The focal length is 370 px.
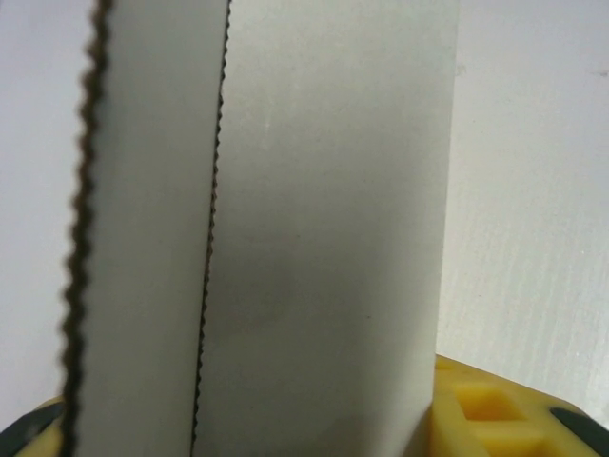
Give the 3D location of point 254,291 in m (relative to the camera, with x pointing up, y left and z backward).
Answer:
(-0.010, 0.008, -0.060)

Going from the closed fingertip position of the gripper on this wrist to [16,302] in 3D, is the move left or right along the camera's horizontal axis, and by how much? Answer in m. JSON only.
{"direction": "left", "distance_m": 0.218}

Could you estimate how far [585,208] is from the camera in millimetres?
164

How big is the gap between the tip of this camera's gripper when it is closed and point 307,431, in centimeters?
3.3

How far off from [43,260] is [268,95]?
295 millimetres

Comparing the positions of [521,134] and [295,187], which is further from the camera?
[521,134]

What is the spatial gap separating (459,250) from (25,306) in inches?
11.92

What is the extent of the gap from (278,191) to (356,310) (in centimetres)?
2.3

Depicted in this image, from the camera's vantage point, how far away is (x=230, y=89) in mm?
61

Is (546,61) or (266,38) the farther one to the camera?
(546,61)

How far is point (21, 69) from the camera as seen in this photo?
13.78 inches

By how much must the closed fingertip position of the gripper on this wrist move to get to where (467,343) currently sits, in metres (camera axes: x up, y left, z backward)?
(-0.018, -0.074, -0.076)

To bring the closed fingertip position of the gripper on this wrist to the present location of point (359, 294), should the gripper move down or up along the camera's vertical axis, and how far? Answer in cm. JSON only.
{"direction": "up", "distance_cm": 2.4}

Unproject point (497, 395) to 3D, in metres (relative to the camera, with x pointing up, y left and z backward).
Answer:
(-0.030, -0.035, -0.067)

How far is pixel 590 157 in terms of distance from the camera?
16.7 centimetres

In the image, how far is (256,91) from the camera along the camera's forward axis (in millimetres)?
61

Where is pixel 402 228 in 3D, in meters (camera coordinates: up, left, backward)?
(0.000, -0.017, -0.062)

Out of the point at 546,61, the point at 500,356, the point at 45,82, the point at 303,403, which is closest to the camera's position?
the point at 303,403

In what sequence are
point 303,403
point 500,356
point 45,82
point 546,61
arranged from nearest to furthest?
point 303,403 < point 500,356 < point 546,61 < point 45,82

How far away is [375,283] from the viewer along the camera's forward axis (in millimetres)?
62

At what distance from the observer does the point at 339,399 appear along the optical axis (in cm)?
6.0

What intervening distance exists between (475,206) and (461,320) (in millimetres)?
55

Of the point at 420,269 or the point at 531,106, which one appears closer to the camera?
the point at 420,269

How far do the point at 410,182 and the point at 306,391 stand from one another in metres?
0.038

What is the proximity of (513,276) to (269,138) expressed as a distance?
15.3 cm

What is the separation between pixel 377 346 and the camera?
0.061 m

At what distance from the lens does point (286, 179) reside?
0.200 feet
